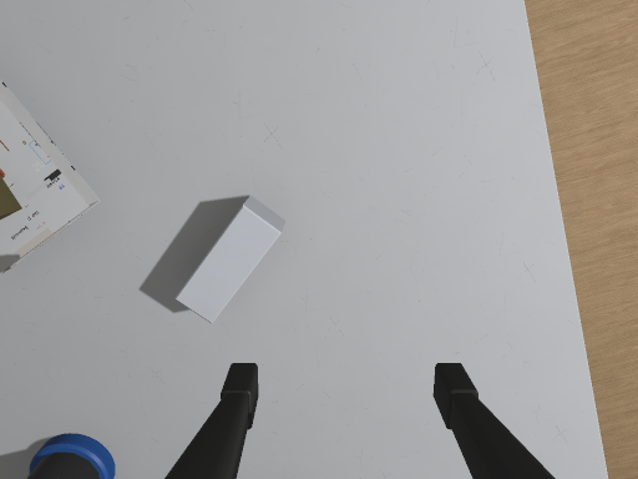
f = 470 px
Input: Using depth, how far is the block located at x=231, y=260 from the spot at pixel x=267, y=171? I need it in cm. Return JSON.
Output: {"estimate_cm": 9.3}
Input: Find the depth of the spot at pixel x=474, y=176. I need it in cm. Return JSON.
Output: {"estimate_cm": 44.9}
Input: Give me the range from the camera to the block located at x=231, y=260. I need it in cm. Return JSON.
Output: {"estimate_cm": 42.3}
